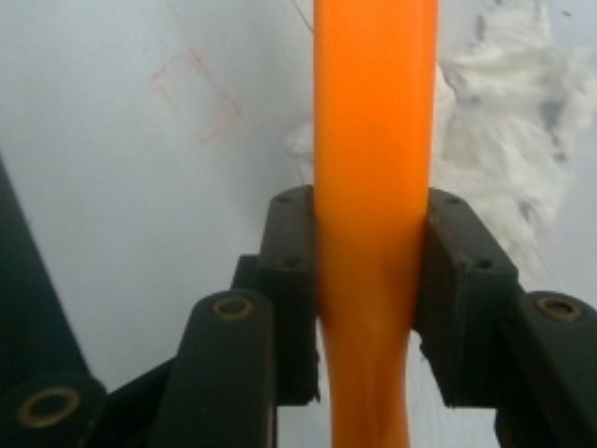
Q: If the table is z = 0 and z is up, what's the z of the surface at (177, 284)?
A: approx. 0.0 centimeters
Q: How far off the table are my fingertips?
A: approx. 11.0 centimeters
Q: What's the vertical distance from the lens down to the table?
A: approx. 22.3 centimeters
